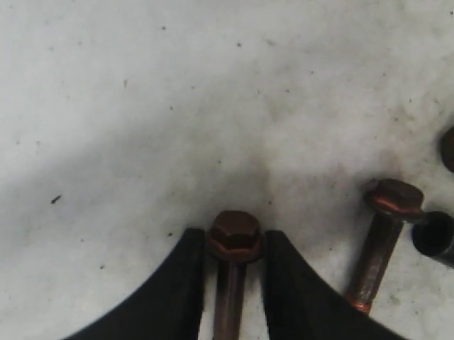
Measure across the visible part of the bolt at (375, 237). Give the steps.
Physical span ≈ 4.3 cm
Opposite edges: (350, 282), (407, 183)
Span in pixels = √((407 - 350)² + (282 - 183)²) = 114 px
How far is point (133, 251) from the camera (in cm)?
11.5
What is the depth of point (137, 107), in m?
0.103
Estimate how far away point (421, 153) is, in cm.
13.0
